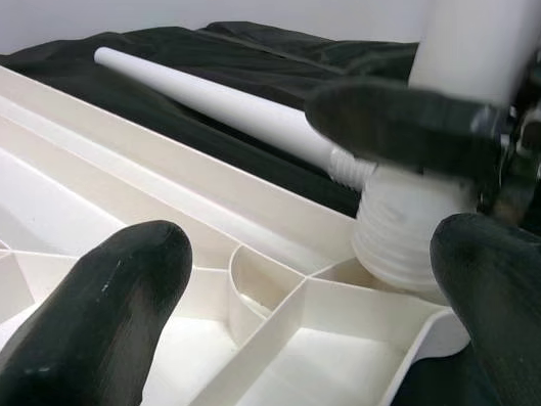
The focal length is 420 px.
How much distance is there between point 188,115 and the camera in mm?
389

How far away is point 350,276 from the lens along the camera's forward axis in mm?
206

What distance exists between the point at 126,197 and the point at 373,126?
0.564 ft

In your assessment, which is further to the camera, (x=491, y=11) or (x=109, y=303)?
(x=491, y=11)

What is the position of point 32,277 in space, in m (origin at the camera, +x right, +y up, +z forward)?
(-0.115, -0.036, 0.198)

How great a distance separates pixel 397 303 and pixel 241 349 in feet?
0.232

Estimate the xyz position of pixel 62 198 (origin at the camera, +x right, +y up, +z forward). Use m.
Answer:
(-0.139, 0.003, 0.276)

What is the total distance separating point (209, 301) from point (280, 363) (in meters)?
0.045

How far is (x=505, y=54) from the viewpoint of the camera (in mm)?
127

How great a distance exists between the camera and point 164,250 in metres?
0.084

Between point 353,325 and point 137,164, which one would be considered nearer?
point 353,325

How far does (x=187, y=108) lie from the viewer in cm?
39.5

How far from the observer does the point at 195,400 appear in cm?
14.7

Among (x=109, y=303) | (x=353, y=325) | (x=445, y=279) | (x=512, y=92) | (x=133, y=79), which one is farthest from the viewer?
(x=133, y=79)

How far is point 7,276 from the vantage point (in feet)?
0.634

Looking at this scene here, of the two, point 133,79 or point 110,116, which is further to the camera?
point 133,79

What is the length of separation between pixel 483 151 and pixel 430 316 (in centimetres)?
8.1

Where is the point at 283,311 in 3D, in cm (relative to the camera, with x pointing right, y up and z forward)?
(0.6, -4.8, 18.3)

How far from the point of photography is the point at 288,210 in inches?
9.93

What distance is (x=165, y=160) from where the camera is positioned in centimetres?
30.9

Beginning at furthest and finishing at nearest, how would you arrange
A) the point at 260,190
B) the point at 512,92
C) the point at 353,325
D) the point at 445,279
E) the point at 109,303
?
1. the point at 260,190
2. the point at 353,325
3. the point at 512,92
4. the point at 445,279
5. the point at 109,303

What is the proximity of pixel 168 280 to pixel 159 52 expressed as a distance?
0.570 m

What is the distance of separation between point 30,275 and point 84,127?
0.187 metres
